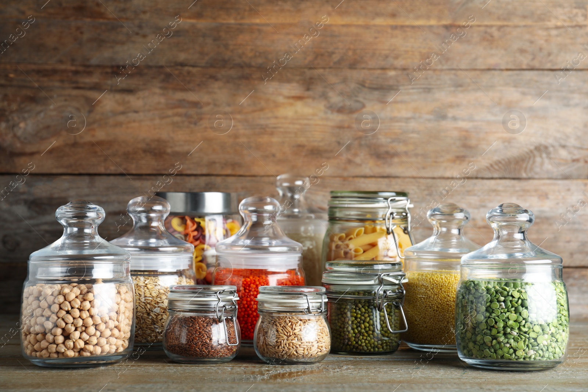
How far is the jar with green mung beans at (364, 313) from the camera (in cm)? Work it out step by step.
Endpoints: (364, 260), (364, 354)
Physical span ≈ 8.8 cm
Span in pixels = 354 − 260 = 94 px
Focal length ≈ 1320 px
Depth = focal length × physical span / span in pixels = 1320 × 8.8 / 94 = 123.6 cm
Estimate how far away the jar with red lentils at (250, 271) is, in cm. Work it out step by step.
Endpoints: (251, 196), (251, 340)
Physical span ≈ 13.8 cm
Span in pixels = 340 − 196 = 144 px
Depth = focal length × physical span / span in pixels = 1320 × 13.8 / 144 = 126.5 cm
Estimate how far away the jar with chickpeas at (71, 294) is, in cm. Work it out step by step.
Endpoints: (77, 200), (77, 367)
Physical span ≈ 14.9 cm
Span in pixels = 367 − 200 = 167 px
Depth = focal length × physical span / span in pixels = 1320 × 14.9 / 167 = 117.8 cm
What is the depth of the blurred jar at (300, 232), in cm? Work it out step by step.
Endpoints: (277, 177), (321, 281)
Physical span ≈ 11.8 cm
Span in pixels = √((321 − 277)² + (281 − 177)²) = 113 px
Depth = focal length × physical span / span in pixels = 1320 × 11.8 / 113 = 137.8 cm
